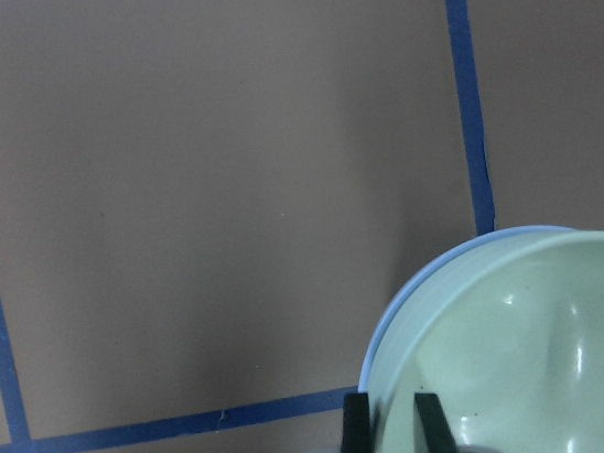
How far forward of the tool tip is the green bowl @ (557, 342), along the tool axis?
61 mm

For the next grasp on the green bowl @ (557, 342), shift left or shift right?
right

